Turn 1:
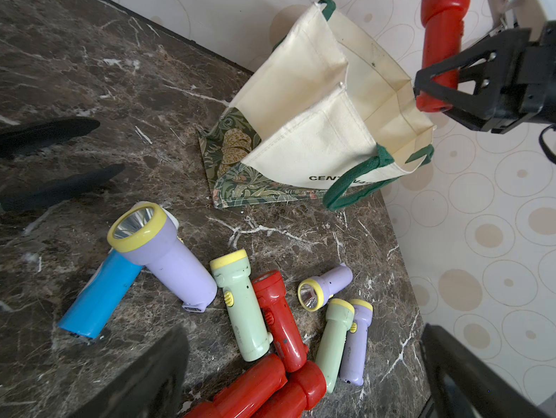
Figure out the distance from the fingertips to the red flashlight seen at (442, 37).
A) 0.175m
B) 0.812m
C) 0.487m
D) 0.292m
D
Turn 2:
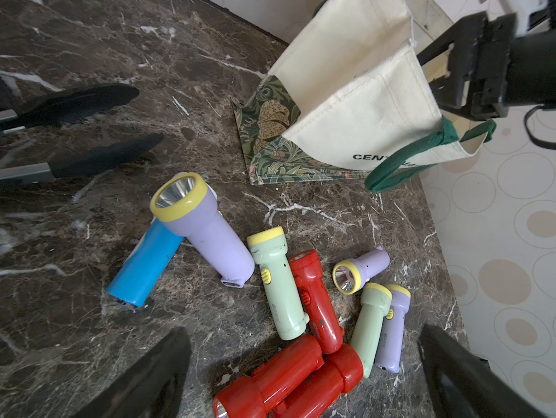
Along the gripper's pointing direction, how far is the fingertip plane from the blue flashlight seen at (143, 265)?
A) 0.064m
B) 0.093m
B
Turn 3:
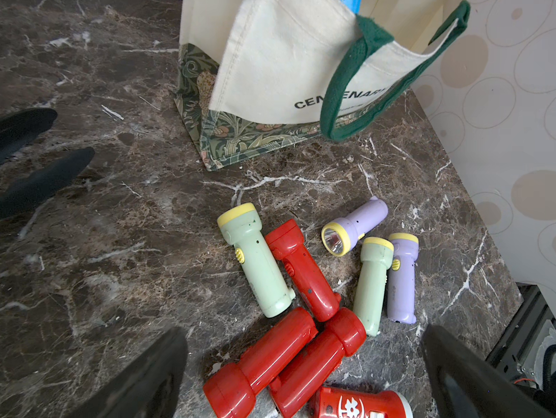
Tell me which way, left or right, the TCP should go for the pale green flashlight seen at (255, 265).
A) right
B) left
B
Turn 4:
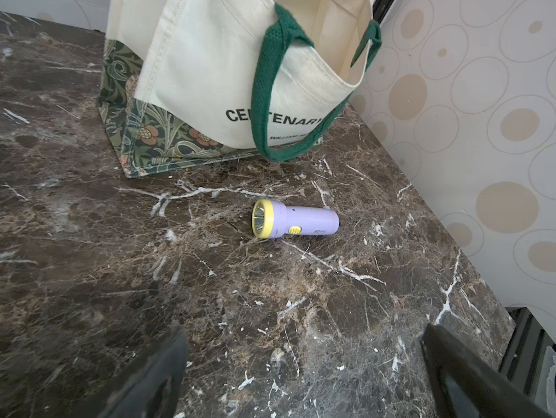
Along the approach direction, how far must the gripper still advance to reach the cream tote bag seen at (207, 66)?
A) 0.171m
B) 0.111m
A
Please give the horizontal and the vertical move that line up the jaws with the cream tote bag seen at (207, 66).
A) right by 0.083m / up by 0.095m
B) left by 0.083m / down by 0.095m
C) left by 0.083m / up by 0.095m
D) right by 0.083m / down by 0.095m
C
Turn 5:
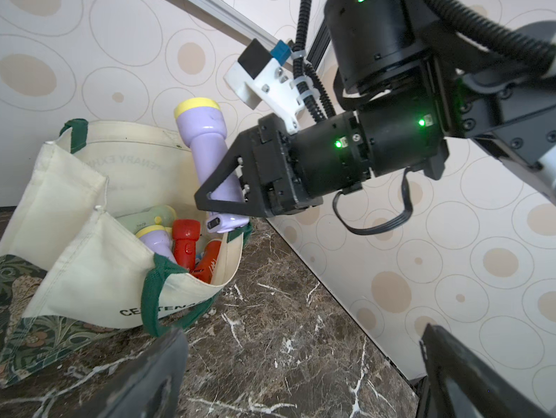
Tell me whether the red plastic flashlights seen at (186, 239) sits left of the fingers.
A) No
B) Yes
B
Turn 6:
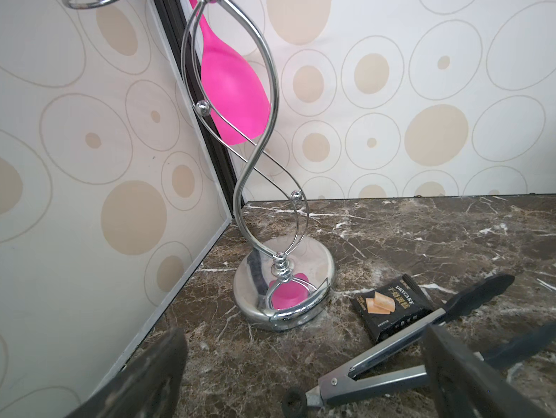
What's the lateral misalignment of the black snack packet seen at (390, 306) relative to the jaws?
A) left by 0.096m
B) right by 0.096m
B
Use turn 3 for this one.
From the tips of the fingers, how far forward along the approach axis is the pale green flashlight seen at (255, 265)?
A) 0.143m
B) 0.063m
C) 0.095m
A
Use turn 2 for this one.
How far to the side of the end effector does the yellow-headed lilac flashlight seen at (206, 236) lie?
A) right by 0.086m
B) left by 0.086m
B
